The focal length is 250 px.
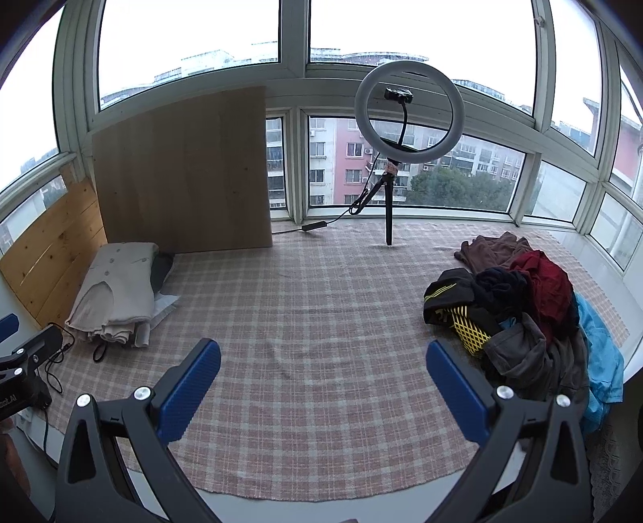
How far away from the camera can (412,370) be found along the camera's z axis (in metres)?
0.371

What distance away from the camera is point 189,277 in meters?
0.541

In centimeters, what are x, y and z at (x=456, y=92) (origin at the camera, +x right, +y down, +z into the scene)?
(28.7, -37.5, 36.8)

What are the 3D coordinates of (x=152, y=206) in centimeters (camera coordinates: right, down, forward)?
(-45.9, -16.9, 54.3)

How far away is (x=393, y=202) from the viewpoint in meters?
0.774

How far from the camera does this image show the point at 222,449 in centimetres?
26.3

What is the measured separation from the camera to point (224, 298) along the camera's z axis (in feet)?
1.615

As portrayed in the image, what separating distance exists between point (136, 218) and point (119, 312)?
12.98 inches

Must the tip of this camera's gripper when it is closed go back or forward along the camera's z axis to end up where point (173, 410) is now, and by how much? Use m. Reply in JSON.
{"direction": "back", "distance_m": 0.065}

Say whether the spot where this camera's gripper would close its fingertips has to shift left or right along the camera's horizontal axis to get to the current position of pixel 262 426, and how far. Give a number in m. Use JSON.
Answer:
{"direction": "left", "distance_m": 0.086}

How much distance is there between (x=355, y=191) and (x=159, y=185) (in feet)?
1.882

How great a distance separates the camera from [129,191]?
20.07 inches

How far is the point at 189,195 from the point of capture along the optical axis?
546 millimetres

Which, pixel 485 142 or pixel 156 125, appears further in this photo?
pixel 485 142

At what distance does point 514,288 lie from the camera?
335 mm

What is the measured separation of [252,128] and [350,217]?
0.398m

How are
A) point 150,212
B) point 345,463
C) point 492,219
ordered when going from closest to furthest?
point 345,463
point 150,212
point 492,219

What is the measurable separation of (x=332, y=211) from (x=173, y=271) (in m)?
0.494

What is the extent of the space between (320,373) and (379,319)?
0.520 ft

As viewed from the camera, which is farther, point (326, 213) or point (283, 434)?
point (326, 213)

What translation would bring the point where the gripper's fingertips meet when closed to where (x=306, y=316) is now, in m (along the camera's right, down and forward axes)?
(-0.030, 0.052, 0.333)

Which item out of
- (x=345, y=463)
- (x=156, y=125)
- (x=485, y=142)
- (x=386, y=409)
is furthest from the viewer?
(x=485, y=142)

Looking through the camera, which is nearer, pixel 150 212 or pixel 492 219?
pixel 150 212

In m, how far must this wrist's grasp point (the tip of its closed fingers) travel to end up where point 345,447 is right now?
0.258

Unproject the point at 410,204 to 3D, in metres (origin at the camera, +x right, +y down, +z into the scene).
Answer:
(0.300, -0.220, 0.783)

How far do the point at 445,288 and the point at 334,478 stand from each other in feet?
1.287

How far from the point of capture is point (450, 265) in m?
0.588
